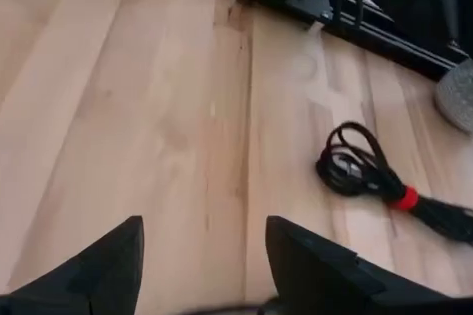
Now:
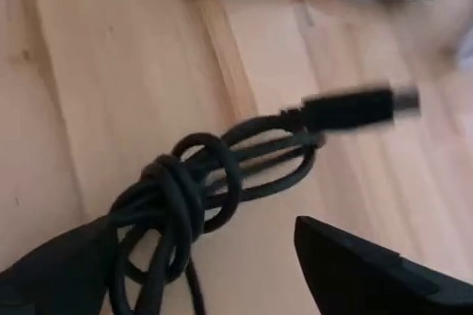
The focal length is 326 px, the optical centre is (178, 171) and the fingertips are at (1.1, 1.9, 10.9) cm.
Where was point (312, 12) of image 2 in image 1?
[397, 228]
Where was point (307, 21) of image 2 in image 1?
[393, 232]
